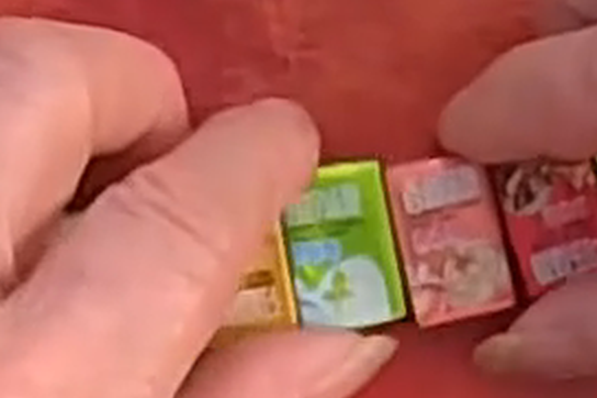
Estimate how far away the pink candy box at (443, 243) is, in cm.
22.0
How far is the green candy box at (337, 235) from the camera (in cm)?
21.8
